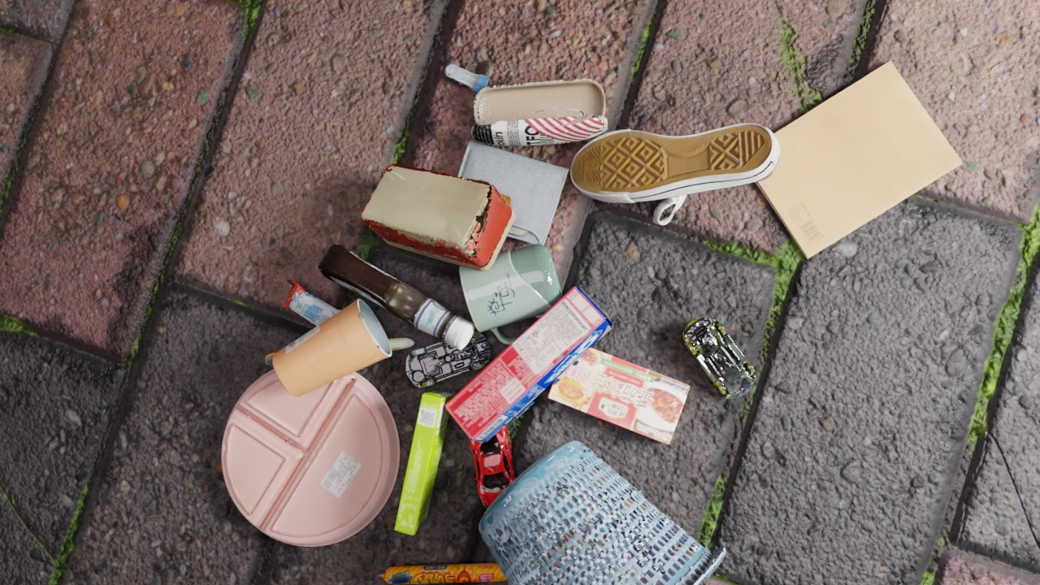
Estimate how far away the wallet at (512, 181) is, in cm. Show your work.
Edge pixels: (457, 174), (558, 204)
True size ≈ 12.9 cm
Size in the image = √((558 − 457)² + (204 − 174)²) = 105 px
Focal length ≈ 750 px
Distance from the camera = focal length × true size / size in the image = 750 × 12.9 / 105 = 92.1 cm
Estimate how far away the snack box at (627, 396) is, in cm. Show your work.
Edge pixels: (560, 375), (679, 420)
True size ≈ 15.1 cm
Size in the image = √((679 − 560)² + (420 − 375)²) = 127 px
Distance from the camera = focal length × true size / size in the image = 750 × 15.1 / 127 = 89.2 cm
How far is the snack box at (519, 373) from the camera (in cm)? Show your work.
Edge pixels: (461, 428), (595, 304)
True size ≈ 21.1 cm
Size in the image = √((595 − 461)² + (428 − 304)²) = 183 px
Distance from the camera = focal length × true size / size in the image = 750 × 21.1 / 183 = 86.5 cm
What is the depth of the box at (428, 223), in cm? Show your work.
Edge pixels: (371, 195), (508, 234)
True size ≈ 16.4 cm
Size in the image = √((508 − 371)² + (234 − 195)²) = 142 px
Distance from the camera = focal length × true size / size in the image = 750 × 16.4 / 142 = 86.6 cm
